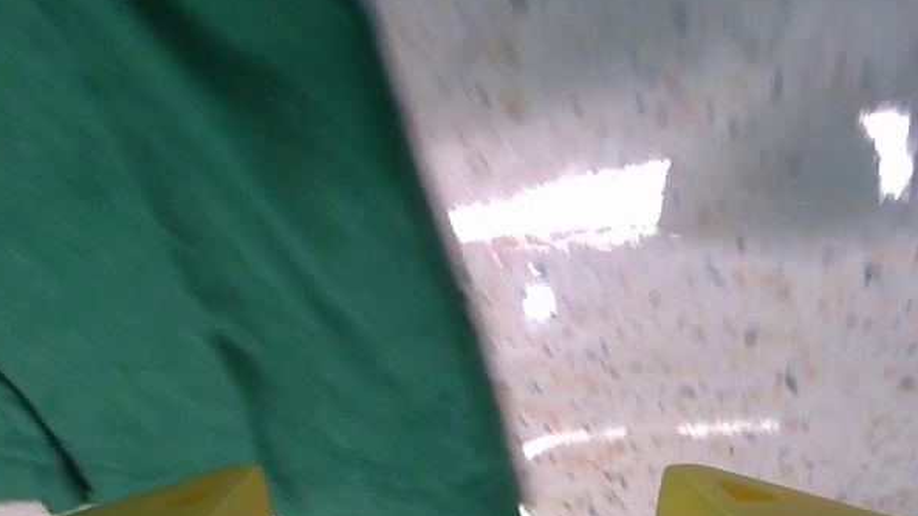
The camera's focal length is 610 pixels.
- Could you estimate how far the green cloth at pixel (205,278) is from the fingertips of the gripper?
- approximately 10.3 centimeters
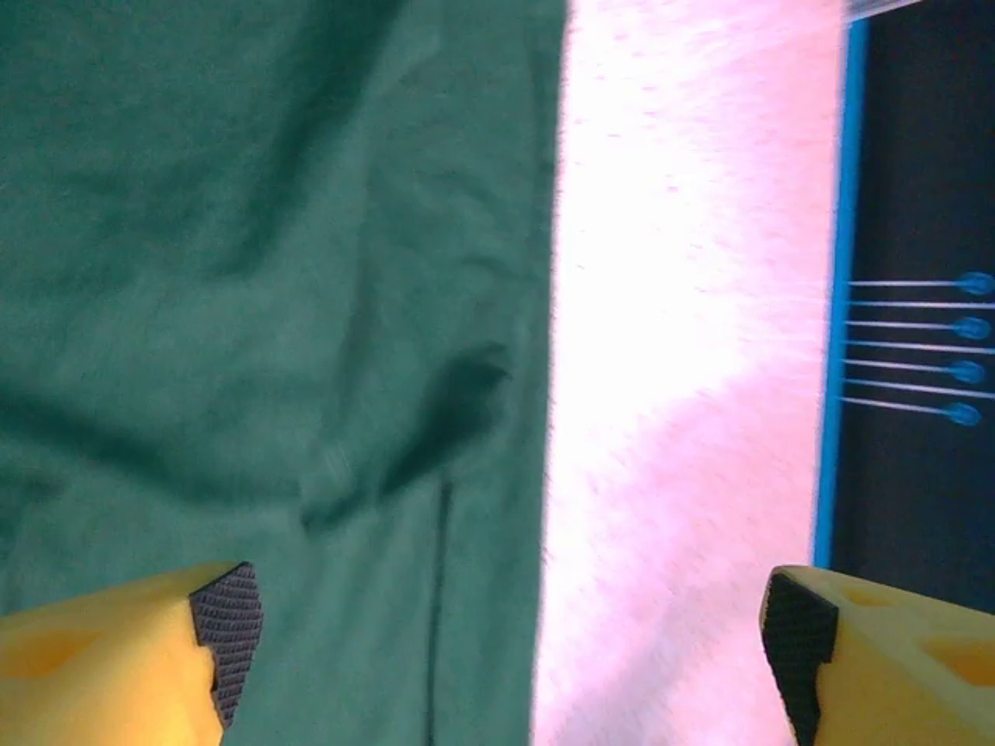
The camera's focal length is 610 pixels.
- Could you estimate how far the green cloth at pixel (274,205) is from the fingertips of the gripper?
- approximately 15.5 centimeters
